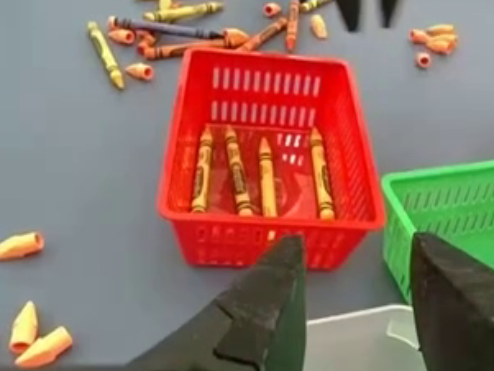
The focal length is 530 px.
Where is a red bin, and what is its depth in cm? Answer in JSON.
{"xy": [278, 96], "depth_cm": 37.8}
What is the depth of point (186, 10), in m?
0.491
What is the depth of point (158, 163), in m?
0.355
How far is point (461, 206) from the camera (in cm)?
32.2
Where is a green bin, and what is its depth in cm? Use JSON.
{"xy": [481, 202], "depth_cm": 32.6}
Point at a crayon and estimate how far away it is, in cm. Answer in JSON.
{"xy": [99, 41], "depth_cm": 43.6}
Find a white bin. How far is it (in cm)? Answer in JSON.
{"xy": [365, 361], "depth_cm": 24.3}
